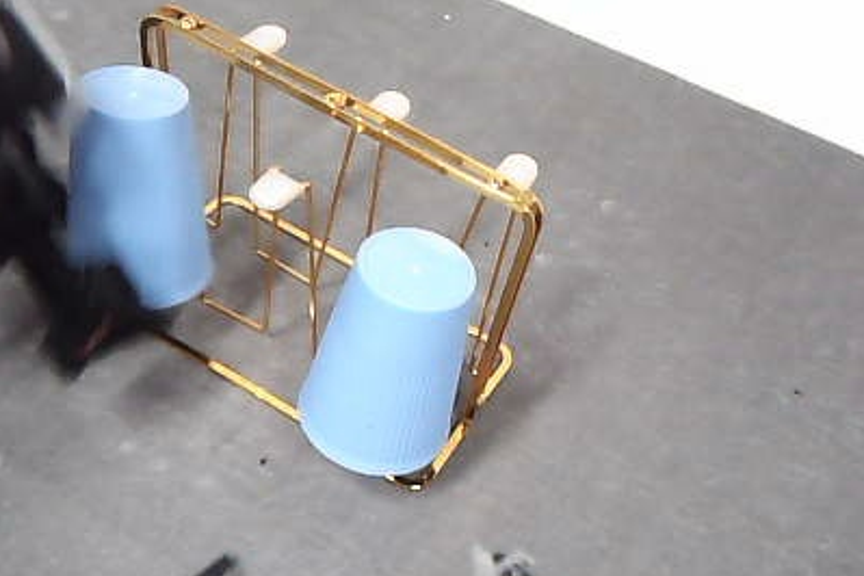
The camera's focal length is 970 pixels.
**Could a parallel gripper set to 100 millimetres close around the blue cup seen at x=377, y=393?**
Yes

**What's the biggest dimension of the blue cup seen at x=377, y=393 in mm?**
That's around 125 millimetres.

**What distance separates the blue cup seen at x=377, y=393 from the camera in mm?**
It's about 459 millimetres away.

